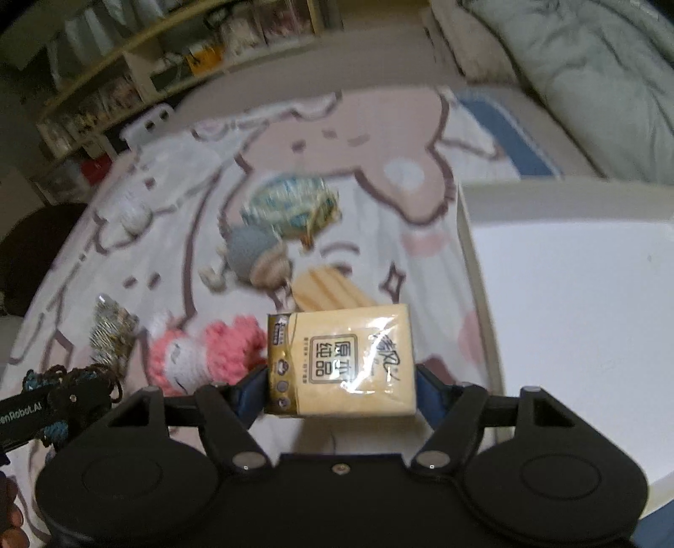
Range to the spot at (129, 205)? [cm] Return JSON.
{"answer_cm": 35.4}
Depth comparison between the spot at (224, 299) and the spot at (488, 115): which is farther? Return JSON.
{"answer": "spot at (488, 115)"}
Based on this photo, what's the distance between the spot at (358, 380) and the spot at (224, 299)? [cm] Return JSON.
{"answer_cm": 20.0}
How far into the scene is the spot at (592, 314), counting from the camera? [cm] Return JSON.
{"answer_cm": 20.0}
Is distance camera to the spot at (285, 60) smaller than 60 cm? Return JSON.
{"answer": false}
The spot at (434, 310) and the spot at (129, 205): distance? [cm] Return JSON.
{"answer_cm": 41.5}
